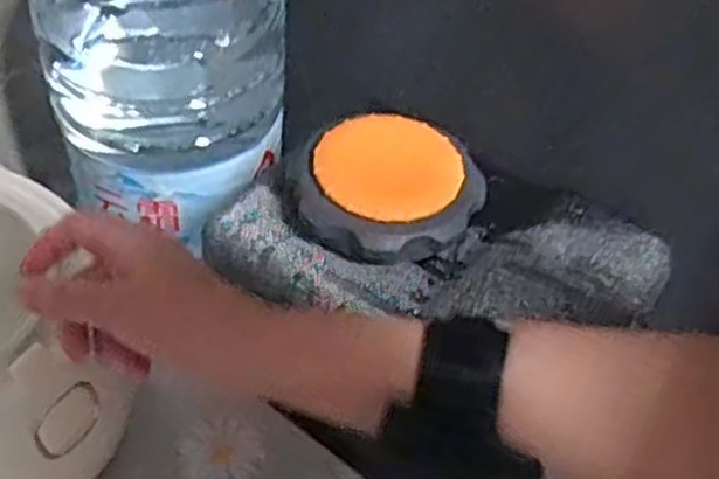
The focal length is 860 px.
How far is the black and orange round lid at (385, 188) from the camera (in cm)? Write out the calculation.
Opposite edges: (288, 189), (486, 189)
Real size ≈ 12.5 cm
Size in the image = 486 − 288 = 198 px
Depth = focal length × real size / size in the image = 860 × 12.5 / 198 = 54.3 cm
